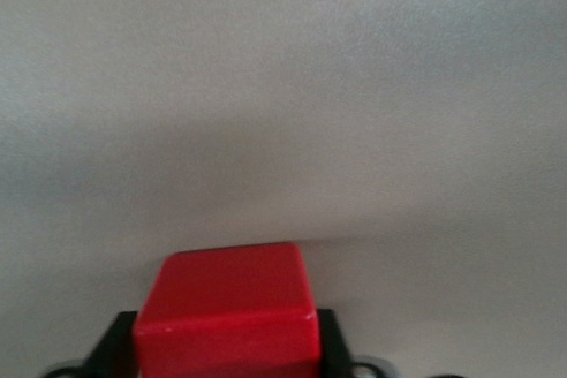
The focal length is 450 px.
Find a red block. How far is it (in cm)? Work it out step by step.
Pixel: (226, 340)
Edge pixels: (137, 351), (318, 335)
Apparent span = sqrt((318 - 137)^2 + (351 - 335)^2) = 182 px
Physical span: about 4.8 cm
Depth = focal length * physical span / apparent span = 450 * 4.8 / 182 = 11.9 cm
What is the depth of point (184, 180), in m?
0.153
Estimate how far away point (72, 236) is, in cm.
15.6
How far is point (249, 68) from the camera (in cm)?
14.6
